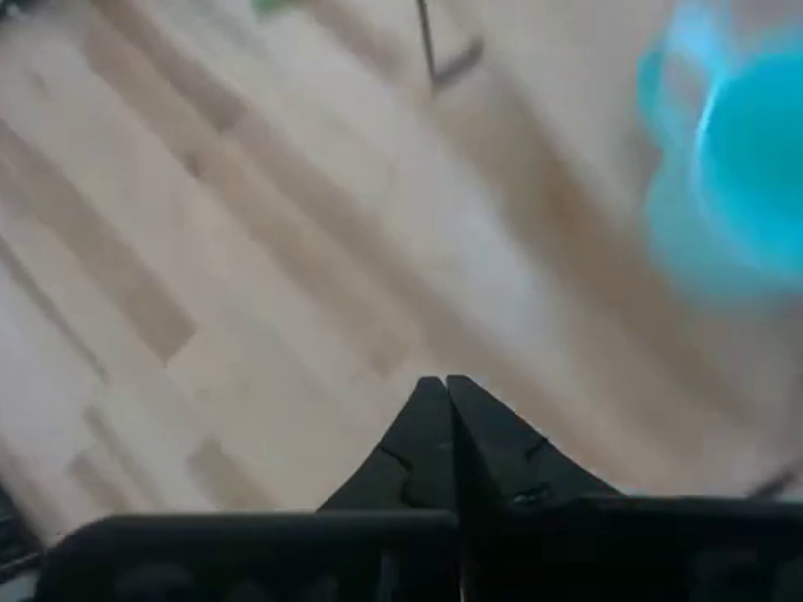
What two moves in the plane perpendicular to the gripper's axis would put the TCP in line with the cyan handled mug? 0.140 metres right, 0.055 metres up
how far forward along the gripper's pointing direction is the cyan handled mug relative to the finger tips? 0.124 metres
